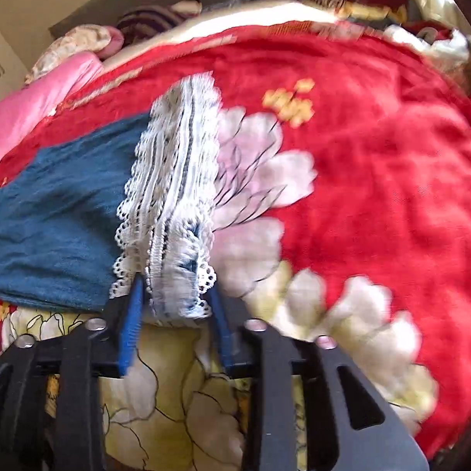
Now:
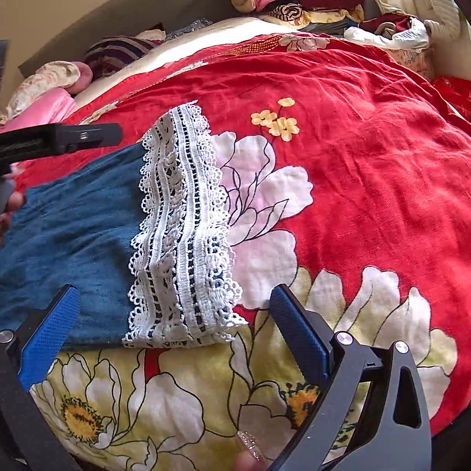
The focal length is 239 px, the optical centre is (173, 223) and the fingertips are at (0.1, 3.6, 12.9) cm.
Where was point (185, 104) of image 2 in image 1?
[198, 75]
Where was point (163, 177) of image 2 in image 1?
[160, 144]
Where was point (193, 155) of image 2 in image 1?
[194, 126]
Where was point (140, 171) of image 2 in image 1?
[140, 136]
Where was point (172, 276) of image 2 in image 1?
[147, 256]
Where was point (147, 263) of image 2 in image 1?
[134, 238]
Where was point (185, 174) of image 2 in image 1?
[181, 143]
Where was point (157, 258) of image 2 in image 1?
[143, 235]
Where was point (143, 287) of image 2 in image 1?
[129, 261]
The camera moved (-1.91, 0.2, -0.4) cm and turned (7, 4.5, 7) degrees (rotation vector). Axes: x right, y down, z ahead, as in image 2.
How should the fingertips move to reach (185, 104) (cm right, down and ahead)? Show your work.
Same point in image 1: (198, 75)
Lens distortion: noticeable, but triangulation still works here
Without the rotation = (198, 75) rotated by (-7, -4.5, -7) degrees = (163, 112)
Shift in x = 163 - 185 = -22 px
Pixels from centre = 163 - 173 = -10 px
Depth = (focal length * move right - pixels from centre * move ahead) / shift = (239 * (-1.91) - (-10) * (-0.4)) / (-22) = (-456.49 - 4) / (-22) = -460.49 / (-22) = 20.9 cm
Right of the camera ≈ 1.1 cm
Down from the camera ≈ -11.3 cm
From the fingertips = (right, down, depth) - fingertips = (1.1, -11.3, 20.9) - (0.1, 3.6, 12.9) = (1.0, -14.9, 8.0) cm
If I closed now, would that point be between the fingertips? no
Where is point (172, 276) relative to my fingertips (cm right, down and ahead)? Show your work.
Same point in image 1: (147, 256)
Lens distortion: small
Without the rotation = (147, 256) rotated by (-7, -4.5, -7) degrees = (133, 291)
Shift in x = 133 - 172 = -39 px
Pixels from centre = 133 - 173 = -40 px
Depth = (focal length * move right - pixels from centre * move ahead) / shift = (239 * (-1.91) - (-40) * (-0.4)) / (-39) = (-456.49 - 16) / (-39) = -472.49 / (-39) = 12.1 cm
Right of the camera = (x - centre x) * depth / focal length = (172 - 173) * 12.1 / 239 = -0.1 cm
Down from the camera = (y - centre y) * depth / focal length = (276 - 223) * 12.1 / 239 = 2.7 cm
From the fingertips = (right, down, depth) - fingertips = (-0.1, 2.7, 12.1) - (0.1, 3.6, 12.9) = (-0.2, -0.9, -0.8) cm
If I closed now, would that point be between the fingertips? maybe
